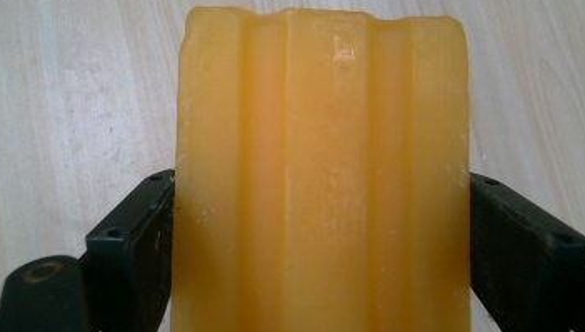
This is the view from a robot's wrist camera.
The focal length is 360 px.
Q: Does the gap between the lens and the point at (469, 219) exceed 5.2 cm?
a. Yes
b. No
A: a. Yes
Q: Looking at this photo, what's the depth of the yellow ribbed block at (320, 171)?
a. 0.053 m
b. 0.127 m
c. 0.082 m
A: c. 0.082 m
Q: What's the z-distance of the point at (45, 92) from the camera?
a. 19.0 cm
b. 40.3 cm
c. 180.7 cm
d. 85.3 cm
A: a. 19.0 cm
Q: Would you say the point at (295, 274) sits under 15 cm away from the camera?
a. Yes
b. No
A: a. Yes
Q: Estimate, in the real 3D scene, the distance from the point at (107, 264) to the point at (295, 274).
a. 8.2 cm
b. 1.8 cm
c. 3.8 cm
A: c. 3.8 cm
